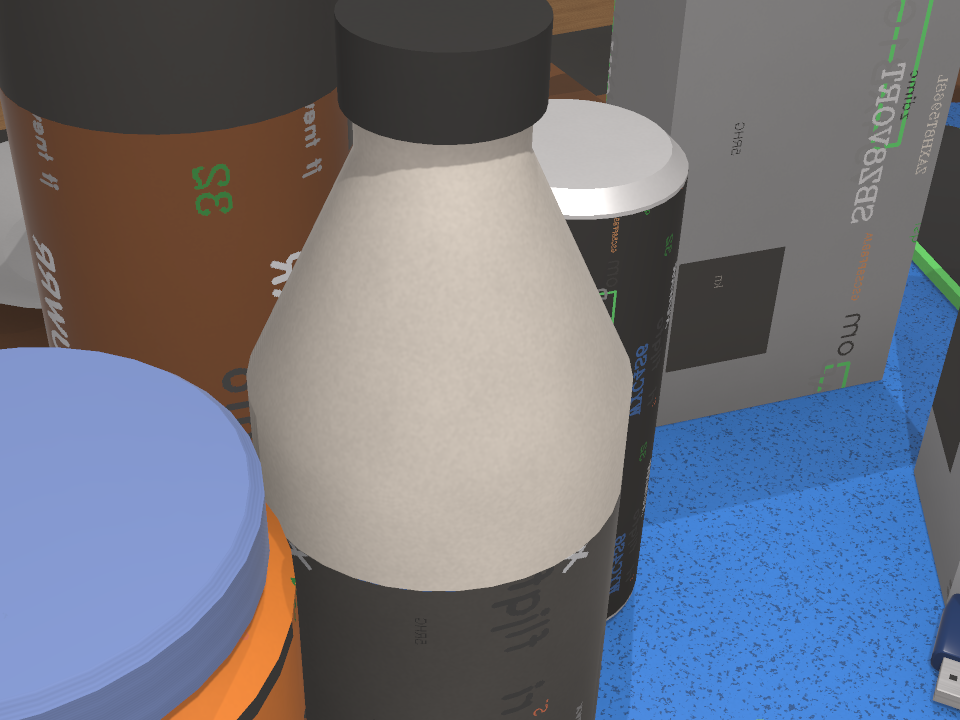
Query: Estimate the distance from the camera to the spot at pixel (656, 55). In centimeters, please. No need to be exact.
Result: ~37 cm
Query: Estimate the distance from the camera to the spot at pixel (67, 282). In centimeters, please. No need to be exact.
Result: ~29 cm
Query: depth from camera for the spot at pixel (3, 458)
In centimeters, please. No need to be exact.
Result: ~19 cm
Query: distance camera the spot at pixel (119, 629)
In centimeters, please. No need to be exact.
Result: ~16 cm
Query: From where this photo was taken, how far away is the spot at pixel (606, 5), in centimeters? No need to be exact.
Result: ~243 cm
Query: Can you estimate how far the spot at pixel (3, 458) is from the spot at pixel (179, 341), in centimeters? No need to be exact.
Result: ~10 cm
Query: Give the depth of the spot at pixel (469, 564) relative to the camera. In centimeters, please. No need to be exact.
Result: ~20 cm
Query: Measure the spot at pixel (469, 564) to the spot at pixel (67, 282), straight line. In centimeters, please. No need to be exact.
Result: ~13 cm
